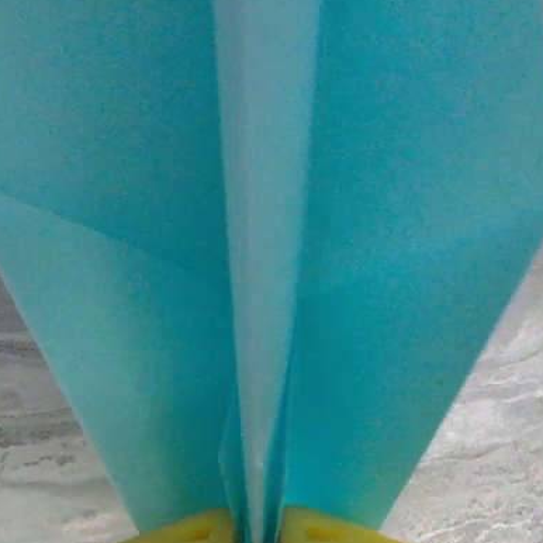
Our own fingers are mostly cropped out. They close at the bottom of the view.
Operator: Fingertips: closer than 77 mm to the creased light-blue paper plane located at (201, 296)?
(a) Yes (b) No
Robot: (a) Yes
